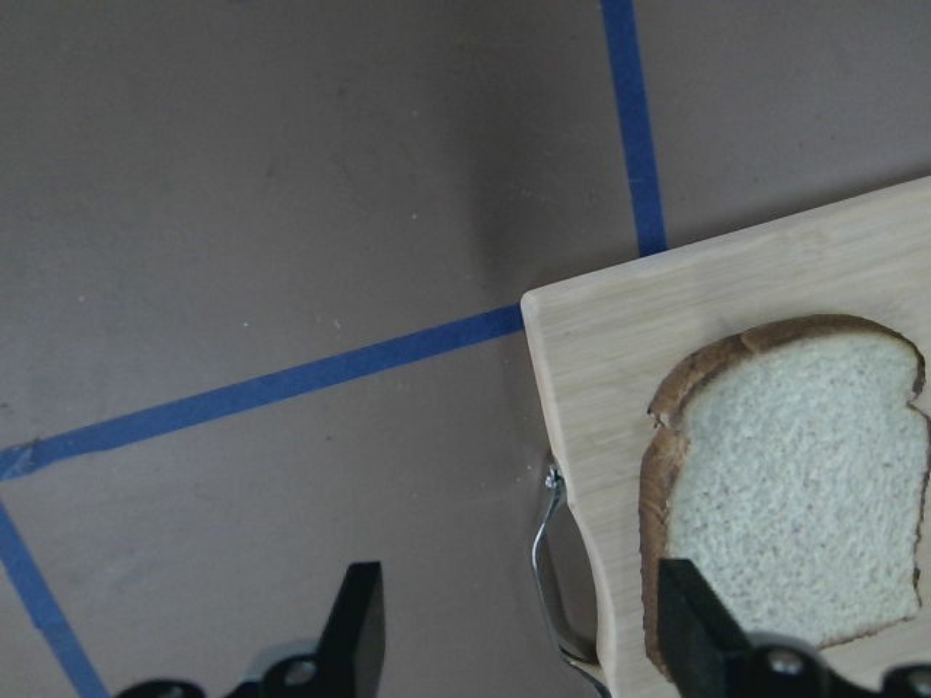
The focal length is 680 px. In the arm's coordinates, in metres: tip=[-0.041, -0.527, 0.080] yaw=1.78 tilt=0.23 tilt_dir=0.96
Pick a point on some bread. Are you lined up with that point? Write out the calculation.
Bread: pixel (800, 496)
Spot straight below the gripper: (463, 446)
Offset right in the picture ≈ 0.117 m
Offset up in the picture ≈ -0.021 m
Picture right, in the arm's axes = (cos(yaw), sin(yaw)) = (cos(1.78), sin(1.78)) = (-0.208, 0.978)
Picture up, in the arm's axes = (-sin(yaw), cos(yaw)) = (-0.978, -0.208)
Move = offset right × picture right + offset up × picture up = 0.117 × (-0.208, 0.978) + (-0.021) × (-0.978, -0.208) = (-0.004, 0.119) m
Goal = tip + move = (-0.041, -0.527) + (-0.004, 0.119) = (-0.045, -0.408) m
Length of the move = √((-0.004)² + 0.119²) = 0.119 m
Lined up (within 0.02 m)? 0.119 ≥ 0.02, so no
